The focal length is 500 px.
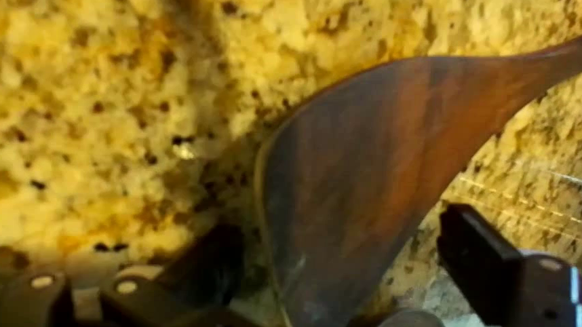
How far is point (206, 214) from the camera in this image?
5.59 inches

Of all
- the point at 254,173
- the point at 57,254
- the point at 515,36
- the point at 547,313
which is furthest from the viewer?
the point at 515,36

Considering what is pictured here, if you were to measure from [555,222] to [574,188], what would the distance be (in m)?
0.019

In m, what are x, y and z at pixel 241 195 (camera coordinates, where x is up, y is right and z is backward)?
(-0.010, -0.015, -0.147)

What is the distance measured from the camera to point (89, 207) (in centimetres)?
12.1

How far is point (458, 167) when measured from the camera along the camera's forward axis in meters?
0.191

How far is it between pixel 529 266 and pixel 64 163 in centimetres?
11.3

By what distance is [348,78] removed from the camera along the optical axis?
6.17 inches

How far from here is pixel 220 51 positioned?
0.131 meters

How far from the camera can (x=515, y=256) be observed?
0.437ft

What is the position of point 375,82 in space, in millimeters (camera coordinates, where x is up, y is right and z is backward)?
(25, 26, -160)

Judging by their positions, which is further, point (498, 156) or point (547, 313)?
point (498, 156)

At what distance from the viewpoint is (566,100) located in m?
0.234

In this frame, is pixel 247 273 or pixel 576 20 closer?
pixel 247 273

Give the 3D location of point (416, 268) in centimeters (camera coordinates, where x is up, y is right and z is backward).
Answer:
(-4.3, 5.1, -20.8)

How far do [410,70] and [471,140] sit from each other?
4.2 cm

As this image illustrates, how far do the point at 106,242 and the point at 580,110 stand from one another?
21.9 centimetres

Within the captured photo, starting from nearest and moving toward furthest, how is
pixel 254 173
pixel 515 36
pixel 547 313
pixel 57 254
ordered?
pixel 547 313
pixel 57 254
pixel 254 173
pixel 515 36

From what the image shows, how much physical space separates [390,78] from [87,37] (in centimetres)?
9.4

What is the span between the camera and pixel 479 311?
143 millimetres

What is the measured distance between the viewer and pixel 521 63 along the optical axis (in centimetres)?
20.2

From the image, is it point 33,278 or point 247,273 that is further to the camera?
point 247,273

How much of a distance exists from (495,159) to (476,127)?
0.033m
